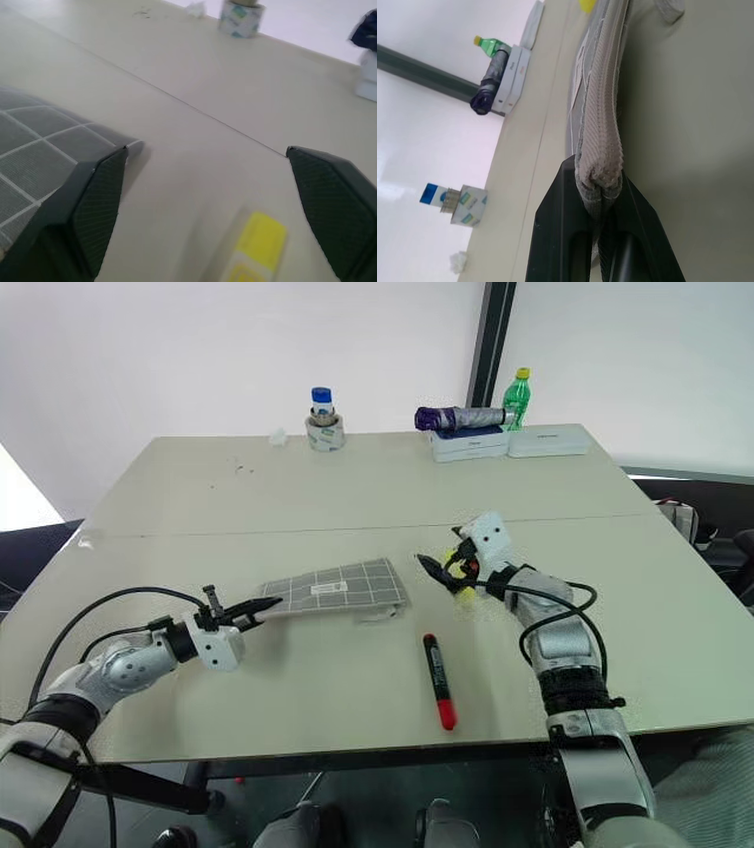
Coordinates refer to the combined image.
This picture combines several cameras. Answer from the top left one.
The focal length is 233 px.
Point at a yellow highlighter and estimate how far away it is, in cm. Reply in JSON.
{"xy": [259, 247], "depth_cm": 15.7}
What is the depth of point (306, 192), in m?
0.086
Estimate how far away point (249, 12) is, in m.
0.504
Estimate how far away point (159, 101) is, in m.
0.302
